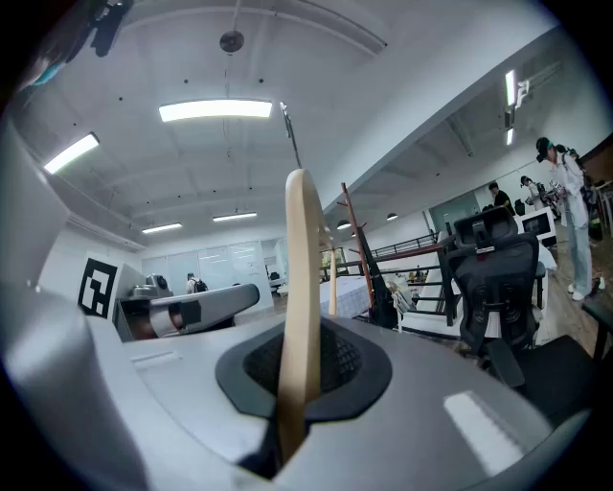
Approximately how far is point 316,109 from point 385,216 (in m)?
5.79

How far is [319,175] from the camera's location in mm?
2828

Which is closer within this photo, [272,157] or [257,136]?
[257,136]

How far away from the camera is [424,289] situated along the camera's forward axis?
317.9 cm

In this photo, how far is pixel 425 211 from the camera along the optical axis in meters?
5.18

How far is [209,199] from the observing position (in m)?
3.68

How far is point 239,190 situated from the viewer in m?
3.95

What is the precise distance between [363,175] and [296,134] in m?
1.68

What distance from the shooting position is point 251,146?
2.56 metres

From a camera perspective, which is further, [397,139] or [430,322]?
[430,322]

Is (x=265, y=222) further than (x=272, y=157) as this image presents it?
Yes

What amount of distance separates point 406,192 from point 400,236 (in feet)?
7.48

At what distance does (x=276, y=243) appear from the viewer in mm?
5452

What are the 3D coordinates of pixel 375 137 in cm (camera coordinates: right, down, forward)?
(84.4, -131.3, 148.9)

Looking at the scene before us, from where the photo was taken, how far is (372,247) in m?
7.99

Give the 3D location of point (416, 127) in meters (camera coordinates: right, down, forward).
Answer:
(1.072, -1.148, 1.010)

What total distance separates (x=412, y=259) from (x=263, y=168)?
7.05 meters
